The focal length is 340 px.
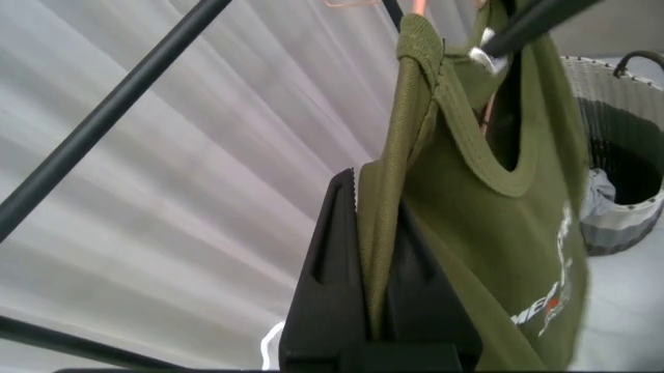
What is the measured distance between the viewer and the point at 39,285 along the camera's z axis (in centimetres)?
90.8

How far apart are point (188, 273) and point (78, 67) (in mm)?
689

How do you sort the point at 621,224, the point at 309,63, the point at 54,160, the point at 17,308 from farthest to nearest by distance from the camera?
the point at 309,63 > the point at 17,308 > the point at 621,224 > the point at 54,160

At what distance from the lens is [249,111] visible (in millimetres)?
1118

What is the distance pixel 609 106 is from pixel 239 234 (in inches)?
46.62

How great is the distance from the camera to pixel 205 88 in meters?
1.02

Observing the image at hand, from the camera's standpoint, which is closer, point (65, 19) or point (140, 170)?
point (65, 19)

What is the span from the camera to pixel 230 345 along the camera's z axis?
1.31 metres

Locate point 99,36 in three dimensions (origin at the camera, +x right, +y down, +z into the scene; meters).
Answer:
(-0.561, -0.370, 0.818)

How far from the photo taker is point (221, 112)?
3.501 ft

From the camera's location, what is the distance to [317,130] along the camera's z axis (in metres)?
1.29

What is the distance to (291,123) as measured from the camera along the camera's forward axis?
1220 mm

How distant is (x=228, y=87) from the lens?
1057 mm

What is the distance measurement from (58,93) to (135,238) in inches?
17.52

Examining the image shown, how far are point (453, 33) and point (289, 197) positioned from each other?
3.500ft

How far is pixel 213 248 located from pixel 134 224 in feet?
0.88

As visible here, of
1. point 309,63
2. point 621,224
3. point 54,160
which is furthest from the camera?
point 309,63

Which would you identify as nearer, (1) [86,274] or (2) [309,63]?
(1) [86,274]

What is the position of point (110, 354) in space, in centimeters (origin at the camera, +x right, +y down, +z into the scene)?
(-30.9, 23.7, 47.4)

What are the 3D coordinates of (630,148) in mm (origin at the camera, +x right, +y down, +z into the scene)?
(843, -110, 939)

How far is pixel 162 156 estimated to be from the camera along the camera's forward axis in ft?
3.29

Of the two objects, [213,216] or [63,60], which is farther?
[213,216]

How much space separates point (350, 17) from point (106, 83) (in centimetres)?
83.6
